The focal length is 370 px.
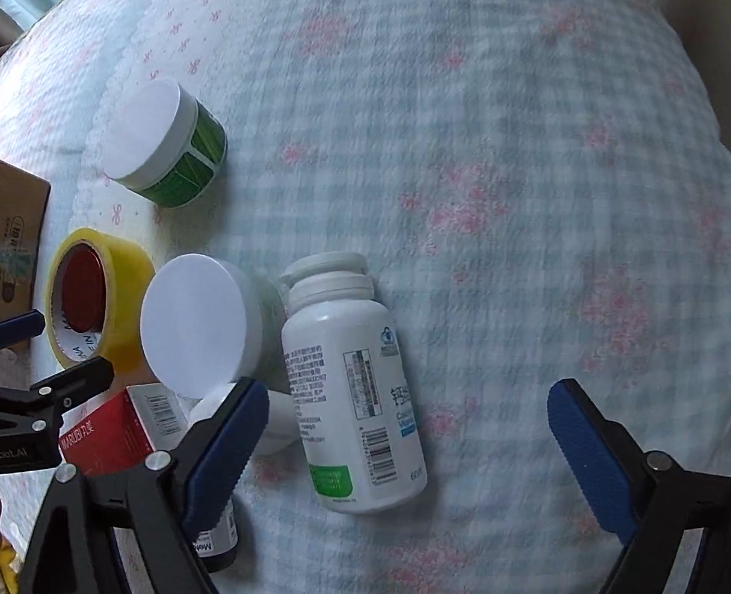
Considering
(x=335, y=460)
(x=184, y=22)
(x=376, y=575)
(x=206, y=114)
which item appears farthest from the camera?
(x=184, y=22)

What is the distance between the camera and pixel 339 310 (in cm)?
14.5

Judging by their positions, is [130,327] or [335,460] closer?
[335,460]

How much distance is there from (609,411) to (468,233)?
11.4cm

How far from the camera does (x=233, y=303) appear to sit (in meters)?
0.156

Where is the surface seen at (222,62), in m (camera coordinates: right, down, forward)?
(-0.113, -0.172, 0.221)

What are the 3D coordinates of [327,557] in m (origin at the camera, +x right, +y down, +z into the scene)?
(-0.025, 0.143, 0.166)

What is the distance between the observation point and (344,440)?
136mm

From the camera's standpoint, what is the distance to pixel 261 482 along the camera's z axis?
18.2 cm

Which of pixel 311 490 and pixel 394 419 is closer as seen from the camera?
pixel 394 419

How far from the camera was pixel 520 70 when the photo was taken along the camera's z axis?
17.2 centimetres

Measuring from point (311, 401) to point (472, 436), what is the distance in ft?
0.255

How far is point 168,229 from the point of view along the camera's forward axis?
0.215 metres

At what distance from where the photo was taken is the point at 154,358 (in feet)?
0.537

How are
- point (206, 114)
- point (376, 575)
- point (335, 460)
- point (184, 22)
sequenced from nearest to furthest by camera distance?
1. point (335, 460)
2. point (376, 575)
3. point (206, 114)
4. point (184, 22)

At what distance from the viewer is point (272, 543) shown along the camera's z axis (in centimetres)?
17.4

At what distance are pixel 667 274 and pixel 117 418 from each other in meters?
0.313

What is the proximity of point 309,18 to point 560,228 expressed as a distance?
223mm

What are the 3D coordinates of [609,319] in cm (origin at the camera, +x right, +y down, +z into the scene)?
(11.6, 1.2, 15.0)

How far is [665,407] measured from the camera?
0.447ft

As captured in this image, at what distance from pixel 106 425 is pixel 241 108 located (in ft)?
0.706

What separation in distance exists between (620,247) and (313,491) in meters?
0.202

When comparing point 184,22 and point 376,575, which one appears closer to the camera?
point 376,575
